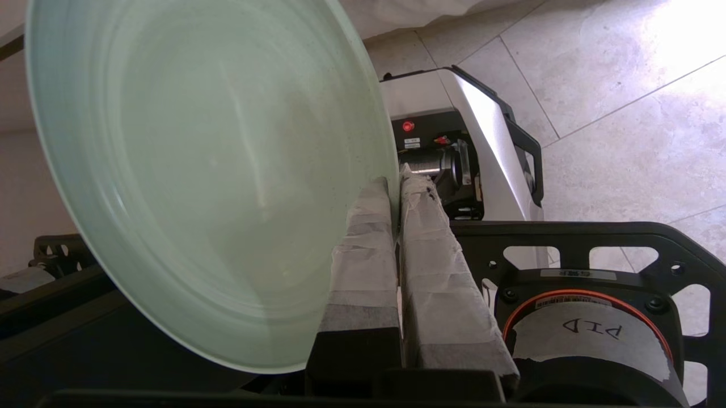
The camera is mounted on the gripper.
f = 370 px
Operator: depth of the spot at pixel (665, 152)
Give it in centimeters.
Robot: 92.5 cm
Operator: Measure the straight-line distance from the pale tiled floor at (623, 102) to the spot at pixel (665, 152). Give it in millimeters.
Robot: 165 mm
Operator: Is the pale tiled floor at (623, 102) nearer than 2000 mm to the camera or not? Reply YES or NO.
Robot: YES
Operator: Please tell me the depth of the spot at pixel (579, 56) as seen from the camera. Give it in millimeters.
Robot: 936 mm
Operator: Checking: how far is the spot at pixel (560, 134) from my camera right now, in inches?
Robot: 39.8 in
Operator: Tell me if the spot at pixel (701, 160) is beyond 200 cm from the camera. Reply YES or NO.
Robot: NO
